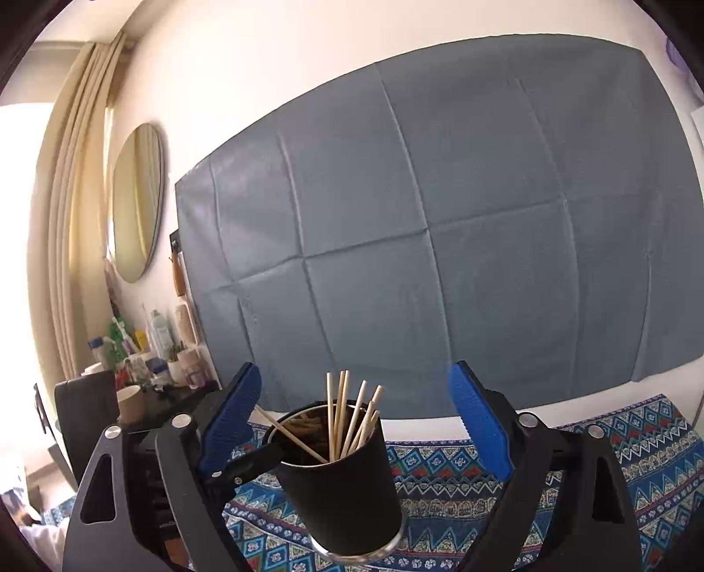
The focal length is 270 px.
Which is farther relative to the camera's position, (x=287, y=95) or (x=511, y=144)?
(x=287, y=95)

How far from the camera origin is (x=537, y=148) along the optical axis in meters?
0.271

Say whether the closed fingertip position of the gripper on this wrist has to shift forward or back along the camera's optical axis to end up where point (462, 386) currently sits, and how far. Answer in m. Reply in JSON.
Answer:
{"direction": "back", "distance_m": 0.031}

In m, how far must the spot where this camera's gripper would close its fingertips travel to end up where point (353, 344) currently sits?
0.318

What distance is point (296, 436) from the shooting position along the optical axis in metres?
0.243

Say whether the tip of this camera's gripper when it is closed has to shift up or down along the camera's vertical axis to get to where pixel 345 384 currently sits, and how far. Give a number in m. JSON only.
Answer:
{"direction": "down", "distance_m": 0.054}

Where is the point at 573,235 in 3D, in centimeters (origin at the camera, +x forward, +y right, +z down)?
(27.4, 30.6, -8.0)

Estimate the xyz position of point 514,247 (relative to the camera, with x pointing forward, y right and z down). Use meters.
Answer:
(0.316, 0.220, -0.062)

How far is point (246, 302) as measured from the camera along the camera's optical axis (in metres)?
0.528

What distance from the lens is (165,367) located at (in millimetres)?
635

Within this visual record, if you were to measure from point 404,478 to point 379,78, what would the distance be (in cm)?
60.2

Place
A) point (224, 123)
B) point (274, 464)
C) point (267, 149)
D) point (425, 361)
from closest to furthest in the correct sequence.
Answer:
point (274, 464) → point (425, 361) → point (267, 149) → point (224, 123)

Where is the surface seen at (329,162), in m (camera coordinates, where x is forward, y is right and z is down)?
(0.400, -0.036, -0.211)

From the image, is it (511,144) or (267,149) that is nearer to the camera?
(511,144)

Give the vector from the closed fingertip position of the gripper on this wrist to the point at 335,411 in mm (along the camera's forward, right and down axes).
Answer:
(126, -18, 83)

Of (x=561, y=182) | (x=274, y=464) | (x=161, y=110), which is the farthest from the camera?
(x=161, y=110)

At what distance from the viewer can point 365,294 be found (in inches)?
16.40

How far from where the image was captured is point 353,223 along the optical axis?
0.404 metres

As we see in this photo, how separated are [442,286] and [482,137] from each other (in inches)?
8.88

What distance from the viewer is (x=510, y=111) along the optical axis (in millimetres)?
272

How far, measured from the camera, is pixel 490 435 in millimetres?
74

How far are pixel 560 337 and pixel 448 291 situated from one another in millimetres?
193

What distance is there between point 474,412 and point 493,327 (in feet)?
0.997

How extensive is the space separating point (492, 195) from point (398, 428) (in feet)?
1.321

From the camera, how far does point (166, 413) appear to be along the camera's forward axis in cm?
49.1

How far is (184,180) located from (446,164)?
622 millimetres

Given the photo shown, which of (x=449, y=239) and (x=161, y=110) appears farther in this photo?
(x=161, y=110)
